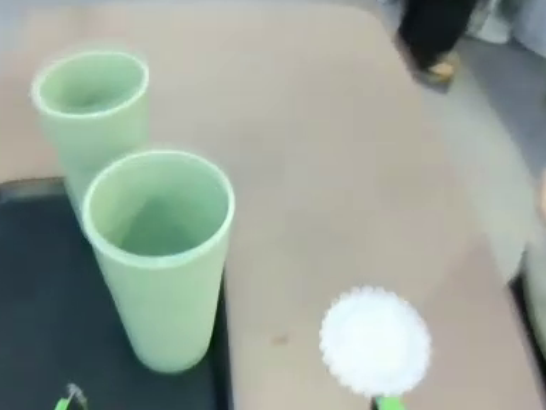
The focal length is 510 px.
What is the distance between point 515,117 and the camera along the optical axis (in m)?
2.252

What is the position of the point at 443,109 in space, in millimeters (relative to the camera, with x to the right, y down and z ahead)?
(759, -433, 2198)

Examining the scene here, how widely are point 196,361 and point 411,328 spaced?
192 millimetres

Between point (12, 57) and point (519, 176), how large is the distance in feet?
6.308

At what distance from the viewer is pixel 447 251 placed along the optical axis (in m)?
0.501

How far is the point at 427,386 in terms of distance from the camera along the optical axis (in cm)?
40.1

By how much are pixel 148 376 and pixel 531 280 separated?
0.480 metres

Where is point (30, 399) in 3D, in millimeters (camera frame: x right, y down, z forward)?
(-187, 148, 347)

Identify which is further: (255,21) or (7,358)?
(255,21)

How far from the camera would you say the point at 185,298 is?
29.6 centimetres

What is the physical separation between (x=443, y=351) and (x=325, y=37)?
50.0 cm

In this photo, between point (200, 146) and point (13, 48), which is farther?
point (13, 48)

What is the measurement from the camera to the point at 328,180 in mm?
547

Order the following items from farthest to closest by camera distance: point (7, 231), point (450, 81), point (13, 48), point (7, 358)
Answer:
point (450, 81) → point (13, 48) → point (7, 231) → point (7, 358)

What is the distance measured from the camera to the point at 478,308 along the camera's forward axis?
460mm

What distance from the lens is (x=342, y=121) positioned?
24.29 inches

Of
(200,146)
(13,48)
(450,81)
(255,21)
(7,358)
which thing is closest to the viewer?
(7,358)

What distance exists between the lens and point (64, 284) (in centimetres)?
42.1

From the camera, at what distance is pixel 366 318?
439mm

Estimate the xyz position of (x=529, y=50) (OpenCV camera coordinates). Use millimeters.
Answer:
(1540, -955, 2747)

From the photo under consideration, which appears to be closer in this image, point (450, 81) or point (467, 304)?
point (467, 304)

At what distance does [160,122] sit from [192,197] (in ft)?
0.910

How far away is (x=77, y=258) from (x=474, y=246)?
39.4 cm
